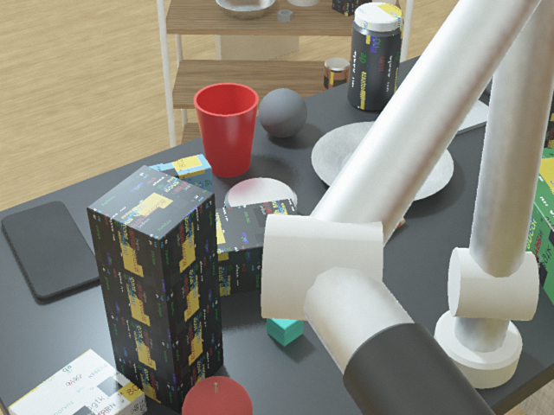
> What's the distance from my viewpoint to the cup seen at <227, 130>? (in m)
roughly 0.945 metres
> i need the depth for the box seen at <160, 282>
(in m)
roughly 0.611 metres
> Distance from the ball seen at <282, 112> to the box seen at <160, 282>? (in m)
roughly 0.465 metres
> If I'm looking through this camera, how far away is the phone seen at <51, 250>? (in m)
roughly 0.875 metres
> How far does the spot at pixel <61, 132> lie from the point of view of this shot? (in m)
roughly 2.619 metres
